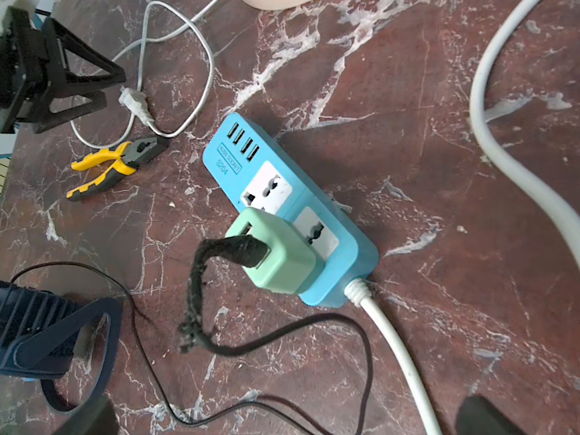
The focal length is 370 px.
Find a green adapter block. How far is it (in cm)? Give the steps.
Pixel: (291, 266)
Edges: (238, 217), (303, 287)
Span in the image = sqrt((303 - 238)^2 + (287 - 217)^2) = 96 px
Actual span: about 5.2 cm
Depth = focal length * actual span / span in the image = 370 * 5.2 / 96 = 20.0 cm
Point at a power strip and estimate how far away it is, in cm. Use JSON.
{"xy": [258, 175], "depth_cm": 27.1}
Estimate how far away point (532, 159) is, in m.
0.200
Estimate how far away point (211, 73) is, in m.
0.376
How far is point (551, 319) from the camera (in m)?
0.182
